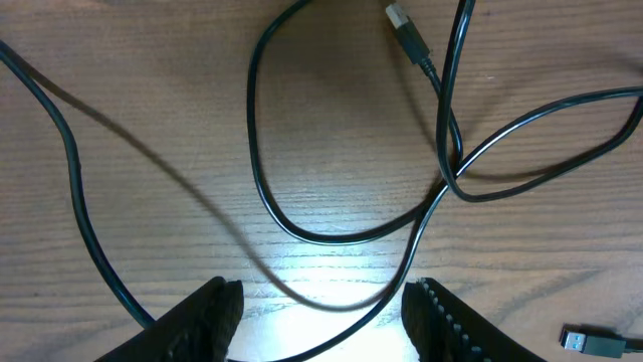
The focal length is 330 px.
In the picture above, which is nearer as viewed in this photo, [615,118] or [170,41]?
[170,41]

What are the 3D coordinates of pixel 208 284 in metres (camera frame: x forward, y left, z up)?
(0.086, 0.031, -0.027)

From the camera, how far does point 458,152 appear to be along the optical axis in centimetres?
19.2

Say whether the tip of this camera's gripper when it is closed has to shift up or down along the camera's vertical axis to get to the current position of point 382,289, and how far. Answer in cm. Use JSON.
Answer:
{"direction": "down", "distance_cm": 3.4}

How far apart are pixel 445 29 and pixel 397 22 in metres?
0.031

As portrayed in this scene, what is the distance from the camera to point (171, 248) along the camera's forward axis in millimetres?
194

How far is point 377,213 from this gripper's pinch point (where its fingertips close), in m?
0.108

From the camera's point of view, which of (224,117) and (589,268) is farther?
(589,268)

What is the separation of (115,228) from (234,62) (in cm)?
11.9

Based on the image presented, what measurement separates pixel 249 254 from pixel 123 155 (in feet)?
0.302

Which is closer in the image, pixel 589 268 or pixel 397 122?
pixel 397 122

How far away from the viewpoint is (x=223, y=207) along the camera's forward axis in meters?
0.192

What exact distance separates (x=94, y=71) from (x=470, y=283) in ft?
0.834

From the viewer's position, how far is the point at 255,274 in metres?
0.199

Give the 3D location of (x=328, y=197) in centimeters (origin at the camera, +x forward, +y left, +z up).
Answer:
(19.4, -0.2, -0.9)

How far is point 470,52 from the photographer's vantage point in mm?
186

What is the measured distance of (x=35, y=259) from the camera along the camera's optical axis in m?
0.190

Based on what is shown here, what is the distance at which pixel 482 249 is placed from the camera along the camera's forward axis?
0.205 metres

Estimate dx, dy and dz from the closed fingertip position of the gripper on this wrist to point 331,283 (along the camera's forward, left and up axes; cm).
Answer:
(10.7, -0.5, -2.9)

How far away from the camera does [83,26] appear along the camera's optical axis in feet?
0.567

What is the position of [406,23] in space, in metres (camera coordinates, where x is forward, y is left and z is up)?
(0.174, -0.044, 0.084)

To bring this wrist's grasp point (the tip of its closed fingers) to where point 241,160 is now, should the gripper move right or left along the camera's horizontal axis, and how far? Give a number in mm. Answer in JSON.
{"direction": "left", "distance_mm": 46}

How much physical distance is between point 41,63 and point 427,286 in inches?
8.66

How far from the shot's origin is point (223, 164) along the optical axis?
0.188m

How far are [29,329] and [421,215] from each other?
247mm
